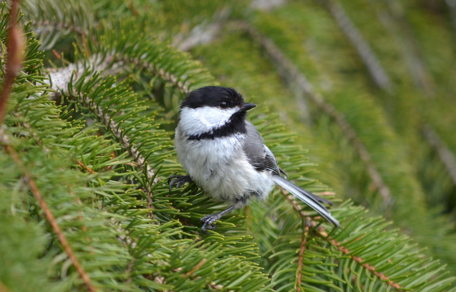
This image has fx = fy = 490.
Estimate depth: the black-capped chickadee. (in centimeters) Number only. 22.5
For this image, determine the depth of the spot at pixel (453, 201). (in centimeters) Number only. 30.3
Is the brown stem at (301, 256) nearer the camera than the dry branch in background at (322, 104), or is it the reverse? brown stem
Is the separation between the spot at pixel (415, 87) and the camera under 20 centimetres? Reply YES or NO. NO.
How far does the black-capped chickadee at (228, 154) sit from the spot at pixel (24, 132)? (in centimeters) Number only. 9.6
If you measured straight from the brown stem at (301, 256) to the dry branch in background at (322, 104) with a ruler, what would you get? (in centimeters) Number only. 11.7
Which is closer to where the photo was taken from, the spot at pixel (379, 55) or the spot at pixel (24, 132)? spot at pixel (24, 132)
